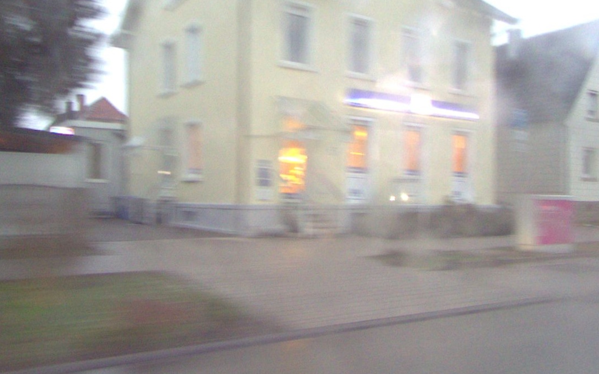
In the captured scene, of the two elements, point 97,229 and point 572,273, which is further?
point 572,273

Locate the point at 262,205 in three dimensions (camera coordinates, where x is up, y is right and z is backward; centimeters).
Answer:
(-57, -117, -1714)

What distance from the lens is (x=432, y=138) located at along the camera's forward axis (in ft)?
72.0

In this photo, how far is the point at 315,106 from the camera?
61.0ft

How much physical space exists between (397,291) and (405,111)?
43.5 feet

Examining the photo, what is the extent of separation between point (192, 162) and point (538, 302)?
1445 cm

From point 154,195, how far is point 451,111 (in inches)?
494

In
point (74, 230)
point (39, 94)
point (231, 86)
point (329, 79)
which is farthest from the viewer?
point (329, 79)

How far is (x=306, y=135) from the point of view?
1623cm

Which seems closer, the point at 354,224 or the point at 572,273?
the point at 572,273

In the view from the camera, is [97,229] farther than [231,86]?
No

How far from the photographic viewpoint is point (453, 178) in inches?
907

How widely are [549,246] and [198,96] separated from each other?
39.5 feet

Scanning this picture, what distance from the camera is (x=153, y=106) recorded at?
75.7ft

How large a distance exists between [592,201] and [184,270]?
25.3m

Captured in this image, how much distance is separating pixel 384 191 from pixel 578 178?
12721mm

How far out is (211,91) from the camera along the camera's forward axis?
61.3 ft

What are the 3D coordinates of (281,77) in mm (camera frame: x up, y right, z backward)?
(3400, -619, -17666)

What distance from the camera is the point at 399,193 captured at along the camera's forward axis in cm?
1817

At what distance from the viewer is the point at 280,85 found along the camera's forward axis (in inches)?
697

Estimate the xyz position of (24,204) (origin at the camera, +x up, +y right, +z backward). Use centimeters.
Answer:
(-21, -342, -650)

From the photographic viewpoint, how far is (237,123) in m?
17.3

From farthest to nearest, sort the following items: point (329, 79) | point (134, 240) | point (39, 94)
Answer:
point (329, 79) > point (134, 240) > point (39, 94)
